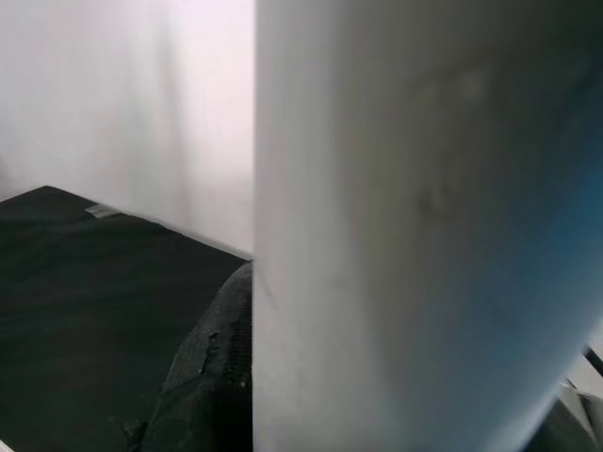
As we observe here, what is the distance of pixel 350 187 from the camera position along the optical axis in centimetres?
9.2

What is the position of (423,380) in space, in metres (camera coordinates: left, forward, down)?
(-0.021, 0.067, 0.027)

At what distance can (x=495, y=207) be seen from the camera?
2.84 inches

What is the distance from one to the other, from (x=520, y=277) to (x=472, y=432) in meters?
0.031

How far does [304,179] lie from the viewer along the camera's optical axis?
11.6cm

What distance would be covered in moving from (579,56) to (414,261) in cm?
4.7

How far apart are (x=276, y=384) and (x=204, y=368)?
12mm

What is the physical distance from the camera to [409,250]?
75mm

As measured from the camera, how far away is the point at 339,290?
2.95 inches

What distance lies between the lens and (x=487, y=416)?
69 mm

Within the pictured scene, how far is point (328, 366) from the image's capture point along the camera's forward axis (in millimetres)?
65

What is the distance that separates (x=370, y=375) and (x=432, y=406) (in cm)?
1.2

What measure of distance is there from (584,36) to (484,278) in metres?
0.048

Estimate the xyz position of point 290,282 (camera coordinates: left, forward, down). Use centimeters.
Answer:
(0.3, 7.7, 1.1)

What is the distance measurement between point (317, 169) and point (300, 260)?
0.052 m

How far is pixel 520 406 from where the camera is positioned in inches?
2.86

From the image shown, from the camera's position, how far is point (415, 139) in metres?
0.078

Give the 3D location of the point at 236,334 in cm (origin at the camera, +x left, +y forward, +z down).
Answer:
(1.2, 6.7, 1.9)
